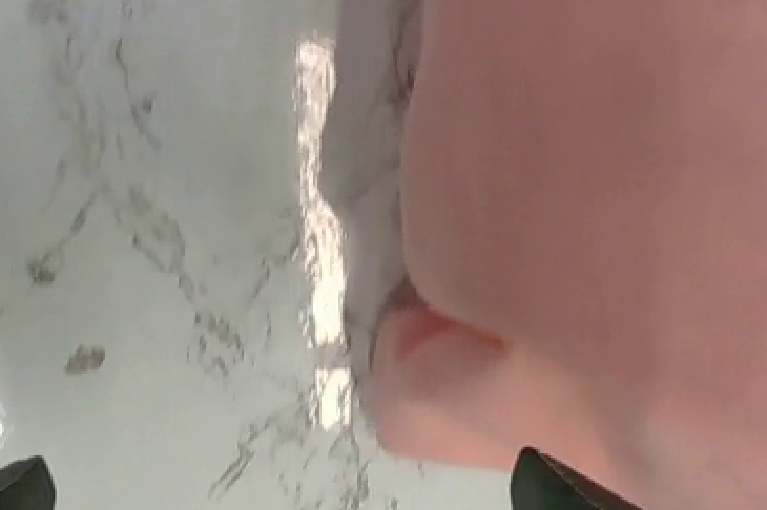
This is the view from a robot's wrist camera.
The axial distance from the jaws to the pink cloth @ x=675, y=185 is 4.6 cm.
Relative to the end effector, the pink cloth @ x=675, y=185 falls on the right.
